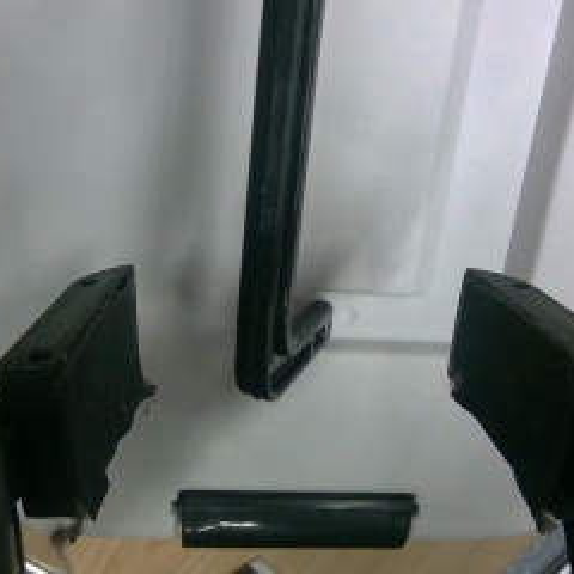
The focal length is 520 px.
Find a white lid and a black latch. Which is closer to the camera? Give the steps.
White lid: at (101, 178), depth ≈ 12.6 cm
Black latch: at (295, 517), depth ≈ 15.2 cm
Compare the depths: 12.6 < 15.2
Answer: white lid
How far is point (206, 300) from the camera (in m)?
0.136
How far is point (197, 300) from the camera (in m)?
0.136
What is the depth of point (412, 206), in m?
0.136
